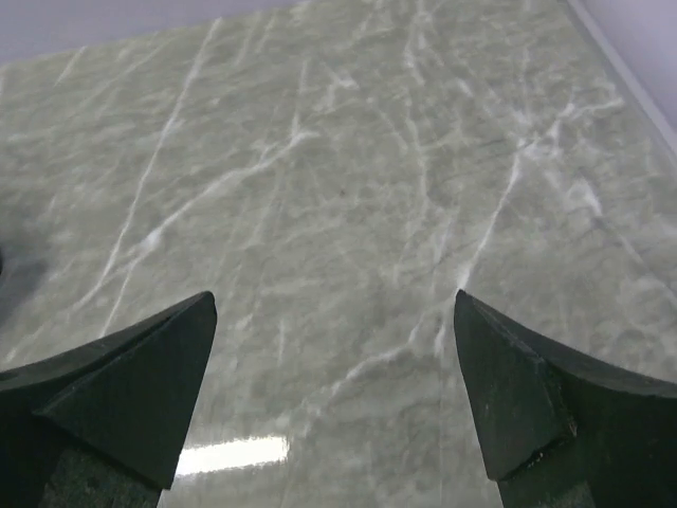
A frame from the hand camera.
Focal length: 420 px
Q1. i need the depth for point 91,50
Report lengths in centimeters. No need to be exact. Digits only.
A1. 44

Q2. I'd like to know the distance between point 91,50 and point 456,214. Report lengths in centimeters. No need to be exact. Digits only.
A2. 42

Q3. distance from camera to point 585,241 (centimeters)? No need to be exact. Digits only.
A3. 26

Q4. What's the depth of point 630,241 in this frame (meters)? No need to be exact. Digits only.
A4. 0.26

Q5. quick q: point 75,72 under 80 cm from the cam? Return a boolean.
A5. True

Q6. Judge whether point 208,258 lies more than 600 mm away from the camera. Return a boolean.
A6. False

